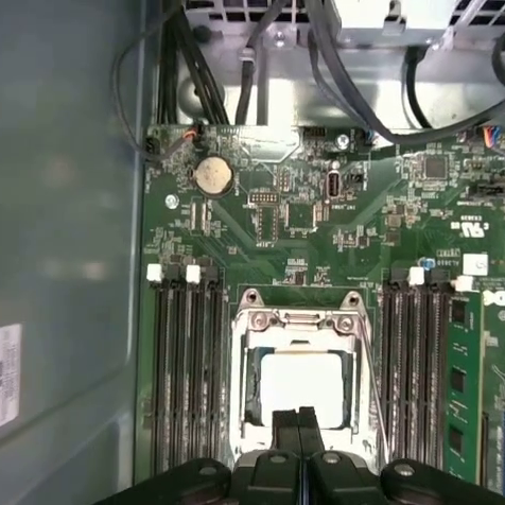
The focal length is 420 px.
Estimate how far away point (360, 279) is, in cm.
23.1
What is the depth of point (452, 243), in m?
0.23
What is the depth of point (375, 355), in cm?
22.8
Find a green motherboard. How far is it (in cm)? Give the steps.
Pixel: (439, 238)
Endpoints: (372, 465), (381, 148)
Span in the image = √((381 - 372)² + (465 - 148)²) = 317 px
True span ≈ 17.3 cm
Depth = focal length · true span / span in the image = 420 · 17.3 / 317 = 22.9 cm
